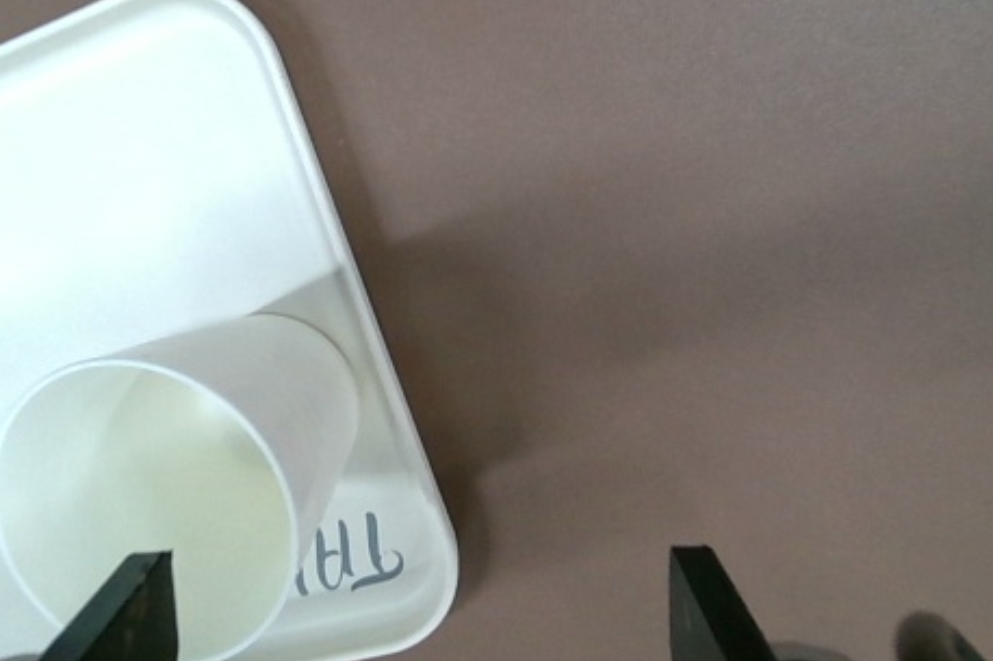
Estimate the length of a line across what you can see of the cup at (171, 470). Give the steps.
Physical span ~ 7.6 cm
Edge pixels: (18, 405), (313, 531)
Apparent span = sqrt((313 - 18)**2 + (531 - 405)**2) = 321 px
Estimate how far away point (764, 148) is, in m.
0.237
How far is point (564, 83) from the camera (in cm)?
24.3
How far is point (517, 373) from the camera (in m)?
0.260
